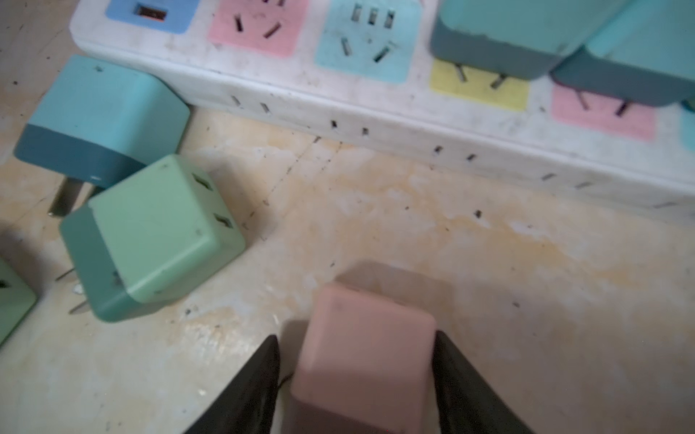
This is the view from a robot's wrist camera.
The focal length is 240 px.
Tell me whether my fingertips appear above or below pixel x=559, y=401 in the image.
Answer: Above.
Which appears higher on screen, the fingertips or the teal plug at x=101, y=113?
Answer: The teal plug at x=101, y=113.
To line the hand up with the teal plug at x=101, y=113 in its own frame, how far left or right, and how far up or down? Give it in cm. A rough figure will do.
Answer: 9 left and 8 up
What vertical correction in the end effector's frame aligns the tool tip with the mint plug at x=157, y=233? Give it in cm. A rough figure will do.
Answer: 5 up
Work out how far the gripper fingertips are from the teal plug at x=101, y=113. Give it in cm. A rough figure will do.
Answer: 13
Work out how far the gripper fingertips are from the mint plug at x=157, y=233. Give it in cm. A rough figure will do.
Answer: 8
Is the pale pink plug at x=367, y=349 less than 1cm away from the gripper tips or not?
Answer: No.
